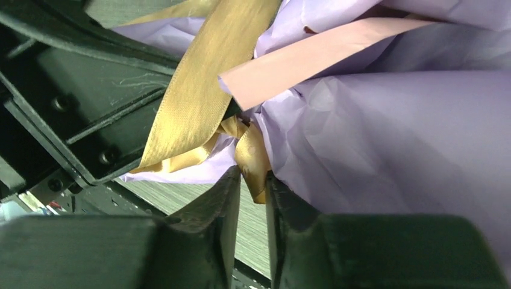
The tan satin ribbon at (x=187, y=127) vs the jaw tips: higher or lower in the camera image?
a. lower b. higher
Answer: b
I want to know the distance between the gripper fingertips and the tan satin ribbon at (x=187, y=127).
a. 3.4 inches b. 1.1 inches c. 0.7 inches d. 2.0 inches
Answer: d
